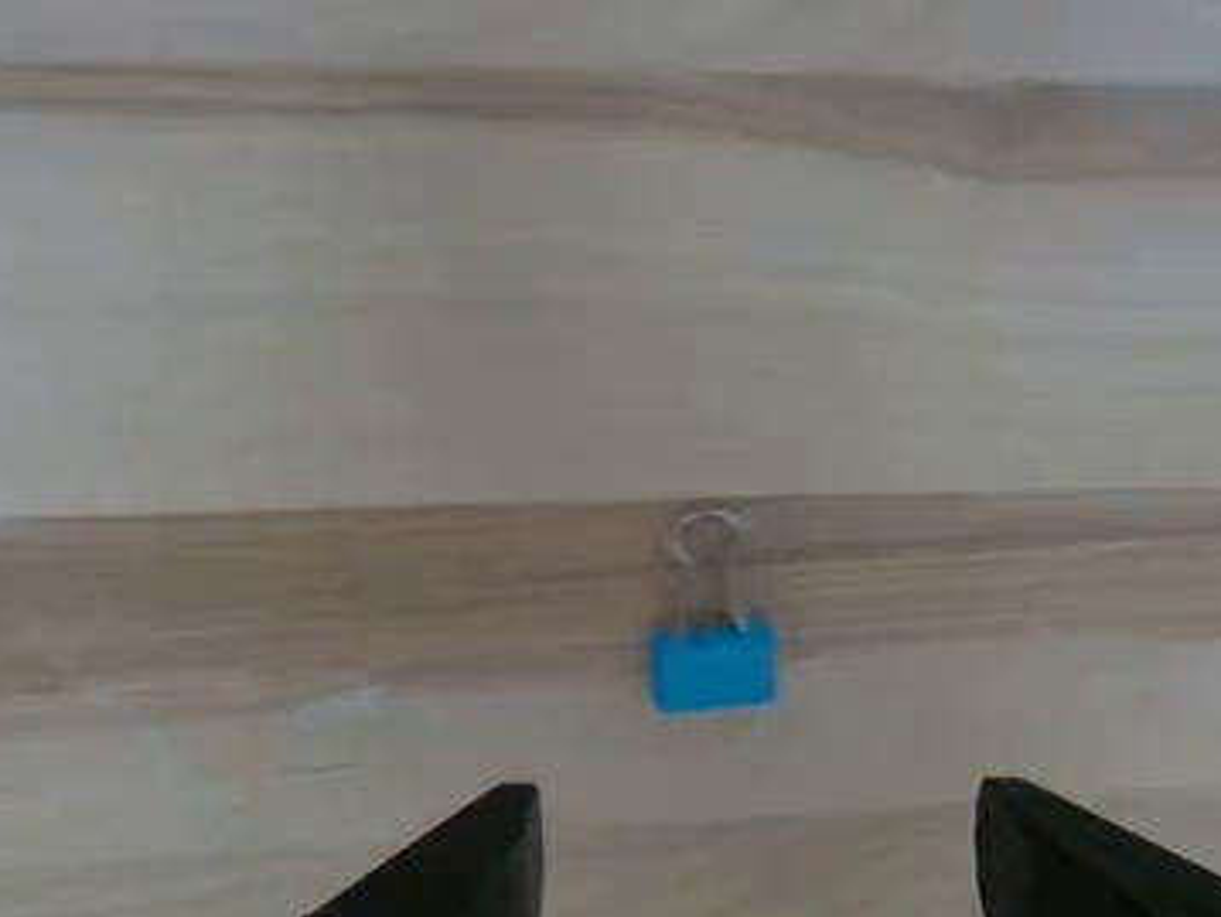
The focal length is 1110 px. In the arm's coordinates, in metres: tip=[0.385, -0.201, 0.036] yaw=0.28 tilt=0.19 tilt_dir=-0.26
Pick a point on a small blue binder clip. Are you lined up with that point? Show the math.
Small blue binder clip: at (714, 659)
Where the gripper would land: (687, 662)
Error right in the image ≈ 0.003 m
Error up in the image ≈ 0.000 m
Image right, in the arm's axes = (cos(yaw), sin(yaw)) = (cos(0.28), sin(0.28)) = (0.961, 0.276)
Image up, in the arm's axes = (-sin(yaw), cos(yaw)) = (-0.276, 0.961)
Move = error right × image right + error up × image up = 0.003 × (0.961, 0.276) + 0.000 × (-0.276, 0.961) = (0.003, 0.001) m
New position = tip + move = (0.385, -0.201) + (0.003, 0.001) = (0.388, -0.200) m
Length of the move = √(0.003² + 0.001²) = 0.003 m
Lined up (within 0.02 m)? 0.003 < 0.02, so yes
